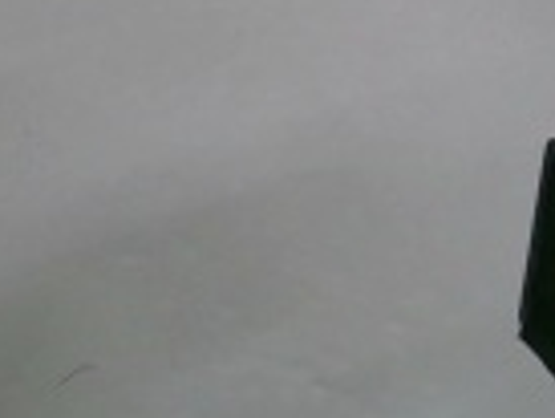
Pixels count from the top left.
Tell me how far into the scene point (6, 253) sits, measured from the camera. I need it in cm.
13 cm

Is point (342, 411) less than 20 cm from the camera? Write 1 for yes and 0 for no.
1

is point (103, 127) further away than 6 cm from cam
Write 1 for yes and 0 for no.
1

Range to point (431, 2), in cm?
16 cm

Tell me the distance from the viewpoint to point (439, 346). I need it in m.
0.14 m

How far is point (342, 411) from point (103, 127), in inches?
2 in

